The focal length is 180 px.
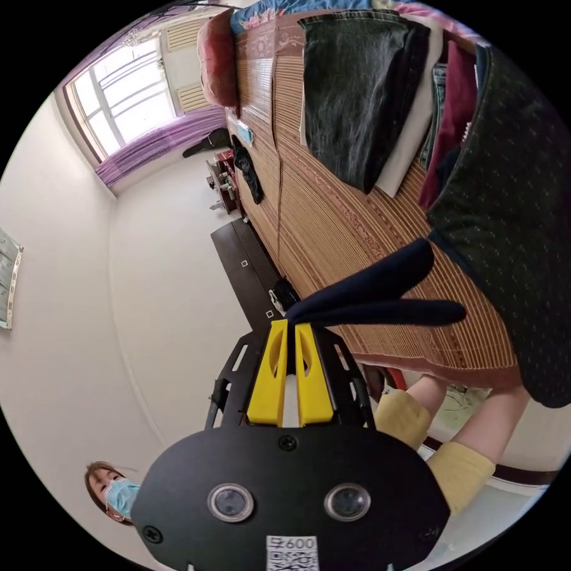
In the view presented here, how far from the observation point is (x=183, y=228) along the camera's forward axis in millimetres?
2665

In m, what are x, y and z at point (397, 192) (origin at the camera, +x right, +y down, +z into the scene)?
(0.256, -0.221, 0.335)

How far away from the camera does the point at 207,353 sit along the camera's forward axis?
84.79 inches

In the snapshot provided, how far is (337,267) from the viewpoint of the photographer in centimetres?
84.4

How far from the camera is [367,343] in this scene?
2.761ft

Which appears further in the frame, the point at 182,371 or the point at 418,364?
the point at 182,371

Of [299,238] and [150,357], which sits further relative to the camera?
[150,357]

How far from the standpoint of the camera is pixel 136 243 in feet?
8.351

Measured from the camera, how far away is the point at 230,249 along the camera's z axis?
8.416ft

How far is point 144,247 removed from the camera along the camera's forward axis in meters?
2.536

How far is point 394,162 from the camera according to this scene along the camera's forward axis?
279 mm

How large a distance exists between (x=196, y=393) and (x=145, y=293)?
67.41 inches

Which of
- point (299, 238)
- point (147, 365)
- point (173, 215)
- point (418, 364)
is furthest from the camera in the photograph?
point (173, 215)

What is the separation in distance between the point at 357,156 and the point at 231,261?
240.7cm

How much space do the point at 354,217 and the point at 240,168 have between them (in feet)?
4.681

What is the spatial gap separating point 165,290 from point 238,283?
117.3 cm

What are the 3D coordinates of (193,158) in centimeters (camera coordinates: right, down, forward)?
(-203.7, -283.8, 311.3)

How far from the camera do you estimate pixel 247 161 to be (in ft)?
4.079

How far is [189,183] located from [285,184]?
313.8 centimetres

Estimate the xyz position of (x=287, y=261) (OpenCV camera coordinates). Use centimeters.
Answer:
(1.4, -22.1, 159.9)

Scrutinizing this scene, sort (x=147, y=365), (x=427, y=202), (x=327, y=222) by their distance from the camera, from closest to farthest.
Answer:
1. (x=427, y=202)
2. (x=327, y=222)
3. (x=147, y=365)

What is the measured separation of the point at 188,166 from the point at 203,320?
328.8cm
